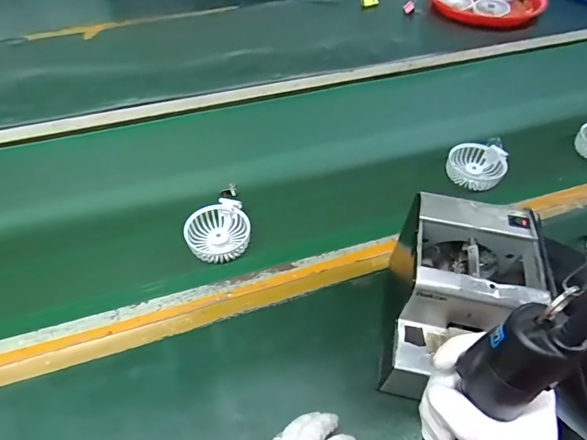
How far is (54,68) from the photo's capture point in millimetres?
896

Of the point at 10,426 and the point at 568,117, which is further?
the point at 568,117

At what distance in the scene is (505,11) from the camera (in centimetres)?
96.0

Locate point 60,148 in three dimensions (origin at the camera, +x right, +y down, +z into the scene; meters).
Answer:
(-0.420, -0.125, 0.742)

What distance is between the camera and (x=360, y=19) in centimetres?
107.4

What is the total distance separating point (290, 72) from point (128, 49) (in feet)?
1.23

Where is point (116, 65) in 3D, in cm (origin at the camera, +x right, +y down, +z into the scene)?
(-39.4, -33.8, 93.2)

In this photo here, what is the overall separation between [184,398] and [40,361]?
0.18m

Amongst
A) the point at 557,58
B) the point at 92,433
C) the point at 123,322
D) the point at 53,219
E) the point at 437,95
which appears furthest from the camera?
the point at 437,95

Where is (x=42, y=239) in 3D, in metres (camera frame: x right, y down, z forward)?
(-0.457, 0.038, 0.735)

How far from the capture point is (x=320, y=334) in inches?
19.33

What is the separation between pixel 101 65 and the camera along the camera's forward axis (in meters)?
0.92

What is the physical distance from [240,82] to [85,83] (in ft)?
1.05

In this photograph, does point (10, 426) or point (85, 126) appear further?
point (85, 126)

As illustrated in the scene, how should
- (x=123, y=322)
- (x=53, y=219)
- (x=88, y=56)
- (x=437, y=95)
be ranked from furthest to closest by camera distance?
1. (x=88, y=56)
2. (x=437, y=95)
3. (x=53, y=219)
4. (x=123, y=322)

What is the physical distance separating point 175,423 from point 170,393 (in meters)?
0.03

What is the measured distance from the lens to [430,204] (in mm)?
436

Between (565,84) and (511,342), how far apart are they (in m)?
0.56

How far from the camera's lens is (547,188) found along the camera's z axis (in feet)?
2.35

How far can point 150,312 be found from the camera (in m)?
0.51

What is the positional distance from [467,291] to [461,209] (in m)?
0.10

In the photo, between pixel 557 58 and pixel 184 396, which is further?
pixel 557 58

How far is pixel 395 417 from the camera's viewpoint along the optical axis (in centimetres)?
42.9
